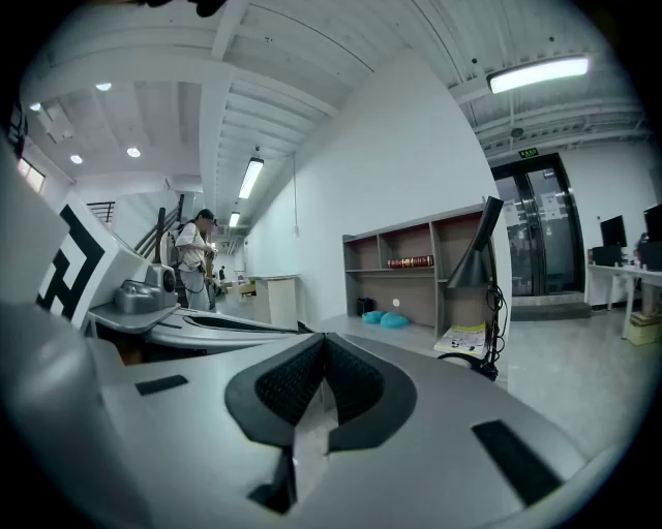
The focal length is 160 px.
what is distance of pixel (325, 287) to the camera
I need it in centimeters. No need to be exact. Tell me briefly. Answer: Pixel (325, 287) has a depth from the camera of 156 cm.
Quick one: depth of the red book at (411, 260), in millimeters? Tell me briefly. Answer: Seen from the camera, the red book at (411, 260) lies at a depth of 693 mm.
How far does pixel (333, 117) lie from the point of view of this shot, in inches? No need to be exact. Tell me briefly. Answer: Pixel (333, 117) has a depth from the camera of 55 in.
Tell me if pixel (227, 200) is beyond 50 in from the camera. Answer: Yes.
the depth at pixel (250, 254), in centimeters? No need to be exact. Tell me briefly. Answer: Pixel (250, 254) sits 390 cm from the camera.
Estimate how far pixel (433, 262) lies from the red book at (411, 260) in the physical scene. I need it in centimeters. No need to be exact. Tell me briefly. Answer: The estimated distance from pixel (433, 262) to the red book at (411, 260) is 11 cm.
